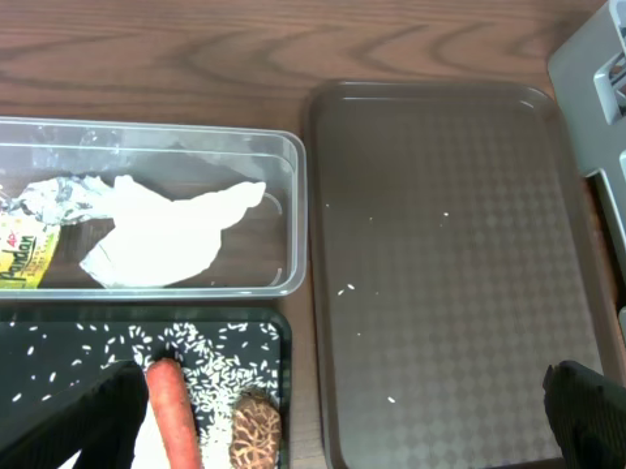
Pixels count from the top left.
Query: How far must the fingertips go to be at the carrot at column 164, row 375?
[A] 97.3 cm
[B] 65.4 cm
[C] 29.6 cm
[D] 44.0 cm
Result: [C] 29.6 cm
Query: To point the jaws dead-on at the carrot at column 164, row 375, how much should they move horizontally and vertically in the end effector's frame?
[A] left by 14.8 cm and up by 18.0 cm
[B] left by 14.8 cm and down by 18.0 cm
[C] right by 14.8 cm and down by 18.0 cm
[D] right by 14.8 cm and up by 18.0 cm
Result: [B] left by 14.8 cm and down by 18.0 cm
